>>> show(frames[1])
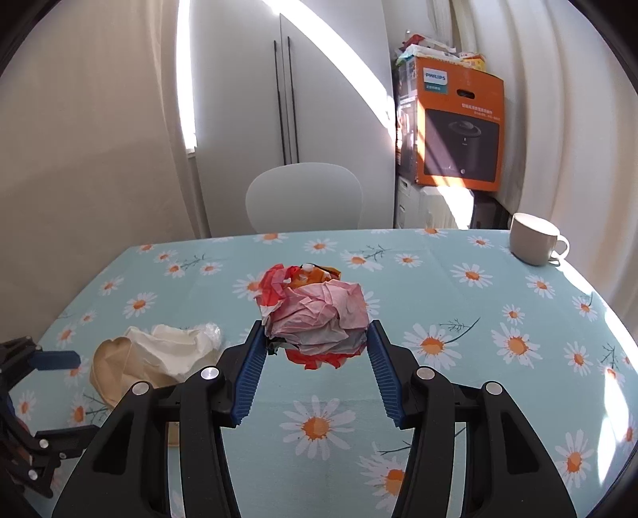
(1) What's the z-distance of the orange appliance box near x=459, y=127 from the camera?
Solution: 71.4 cm
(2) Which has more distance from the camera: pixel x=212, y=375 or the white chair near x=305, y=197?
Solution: the white chair near x=305, y=197
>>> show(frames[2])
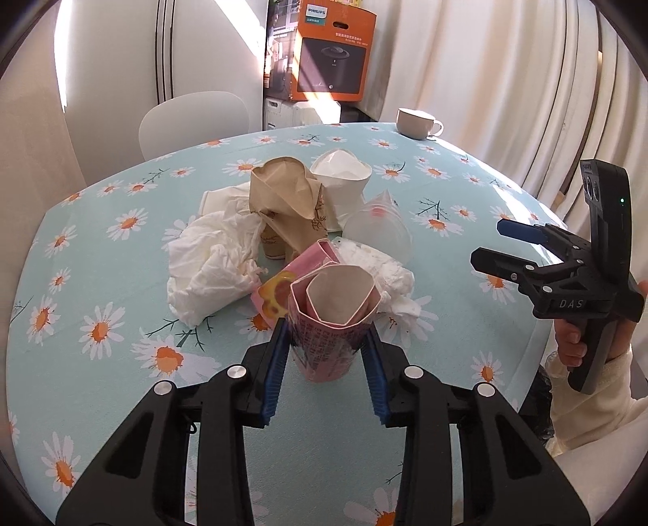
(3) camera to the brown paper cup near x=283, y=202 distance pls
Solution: 14.6 cm
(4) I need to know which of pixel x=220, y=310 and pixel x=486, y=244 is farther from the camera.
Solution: pixel x=486, y=244
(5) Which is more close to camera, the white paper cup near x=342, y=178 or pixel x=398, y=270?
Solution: pixel x=398, y=270
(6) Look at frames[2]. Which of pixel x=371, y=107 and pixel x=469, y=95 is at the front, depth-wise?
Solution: pixel x=469, y=95
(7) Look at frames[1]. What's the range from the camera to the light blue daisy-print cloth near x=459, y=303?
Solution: 25.5 cm
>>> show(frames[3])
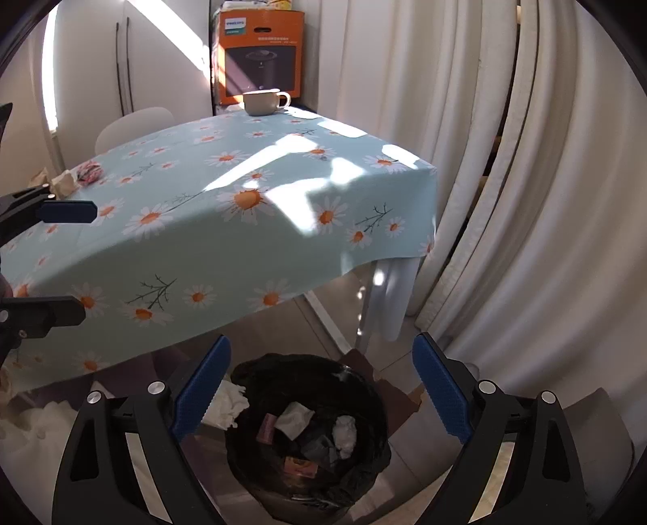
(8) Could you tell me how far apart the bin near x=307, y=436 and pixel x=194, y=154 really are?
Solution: 55.2 cm
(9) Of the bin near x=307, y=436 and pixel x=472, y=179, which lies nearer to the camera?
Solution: the bin near x=307, y=436
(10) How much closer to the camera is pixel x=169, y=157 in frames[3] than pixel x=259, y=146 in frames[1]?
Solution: 70.5 cm
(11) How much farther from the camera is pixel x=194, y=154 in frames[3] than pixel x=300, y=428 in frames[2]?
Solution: 21.9 cm
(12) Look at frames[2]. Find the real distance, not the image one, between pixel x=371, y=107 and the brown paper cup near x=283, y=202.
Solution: 133.9 cm
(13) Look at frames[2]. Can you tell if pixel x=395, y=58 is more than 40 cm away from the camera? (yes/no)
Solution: yes
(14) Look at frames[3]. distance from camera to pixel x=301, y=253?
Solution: 31.4 cm
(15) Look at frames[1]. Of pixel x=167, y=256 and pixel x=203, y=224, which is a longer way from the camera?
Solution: pixel x=203, y=224
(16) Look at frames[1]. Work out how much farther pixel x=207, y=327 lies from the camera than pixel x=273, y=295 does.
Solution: 12.0 cm
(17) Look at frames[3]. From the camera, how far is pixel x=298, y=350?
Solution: 88.7 cm
